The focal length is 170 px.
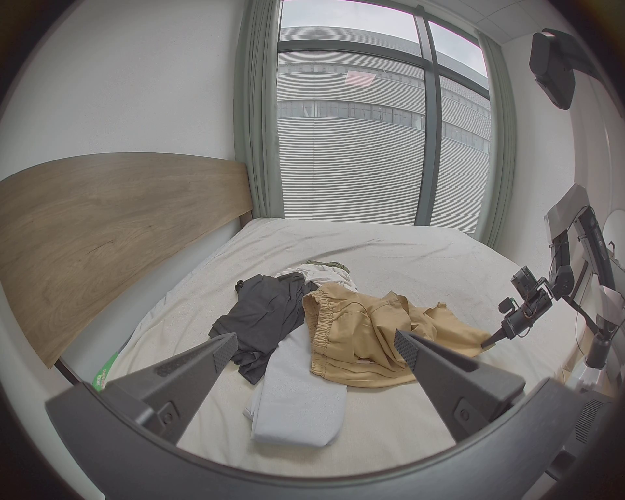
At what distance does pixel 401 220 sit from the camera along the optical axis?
157.6 centimetres

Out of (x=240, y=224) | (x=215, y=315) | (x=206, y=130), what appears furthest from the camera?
(x=240, y=224)

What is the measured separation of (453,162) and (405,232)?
39.04 inches

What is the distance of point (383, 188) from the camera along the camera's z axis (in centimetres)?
145.0

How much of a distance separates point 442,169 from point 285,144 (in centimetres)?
147.7

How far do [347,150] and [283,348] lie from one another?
4.990ft

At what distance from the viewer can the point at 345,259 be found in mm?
751

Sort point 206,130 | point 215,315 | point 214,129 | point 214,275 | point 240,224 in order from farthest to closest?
1. point 240,224
2. point 214,129
3. point 206,130
4. point 214,275
5. point 215,315

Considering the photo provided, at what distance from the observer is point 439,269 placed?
2.208 feet

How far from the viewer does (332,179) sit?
1419 millimetres

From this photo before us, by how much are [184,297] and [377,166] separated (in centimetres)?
163.9

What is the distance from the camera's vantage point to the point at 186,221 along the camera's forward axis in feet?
2.005

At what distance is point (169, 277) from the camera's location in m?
0.542

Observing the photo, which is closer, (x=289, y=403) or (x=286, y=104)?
(x=289, y=403)

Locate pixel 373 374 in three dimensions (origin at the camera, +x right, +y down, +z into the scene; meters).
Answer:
(0.116, 0.239, 0.269)

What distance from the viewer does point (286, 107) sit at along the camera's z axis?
118.7cm

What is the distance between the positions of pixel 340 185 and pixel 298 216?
0.465 m

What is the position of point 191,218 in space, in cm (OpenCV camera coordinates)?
(-54.1, -14.3, 64.8)

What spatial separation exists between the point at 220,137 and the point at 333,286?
1.215 m

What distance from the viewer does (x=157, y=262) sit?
456mm

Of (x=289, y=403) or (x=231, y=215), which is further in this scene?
(x=231, y=215)

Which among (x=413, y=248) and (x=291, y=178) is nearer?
(x=413, y=248)

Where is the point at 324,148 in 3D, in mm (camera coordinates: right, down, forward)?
(100, -880, 1326)
